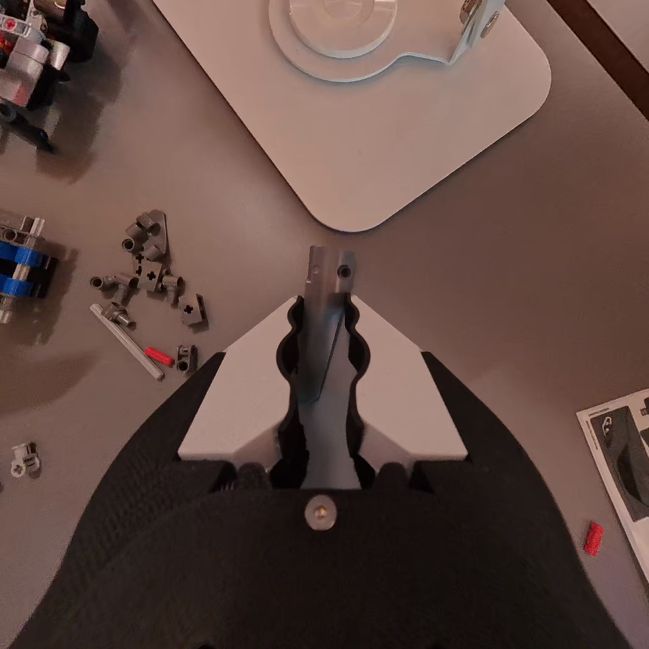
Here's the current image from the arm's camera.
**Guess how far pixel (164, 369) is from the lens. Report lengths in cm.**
15.3 centimeters.

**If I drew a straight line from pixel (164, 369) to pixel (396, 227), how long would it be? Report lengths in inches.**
6.1 inches.

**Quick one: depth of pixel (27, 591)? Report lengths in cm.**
14.5 centimeters.

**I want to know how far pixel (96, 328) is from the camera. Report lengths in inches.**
6.1 inches.

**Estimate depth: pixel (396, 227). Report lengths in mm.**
159 millimeters.

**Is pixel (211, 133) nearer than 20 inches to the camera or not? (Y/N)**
Y.

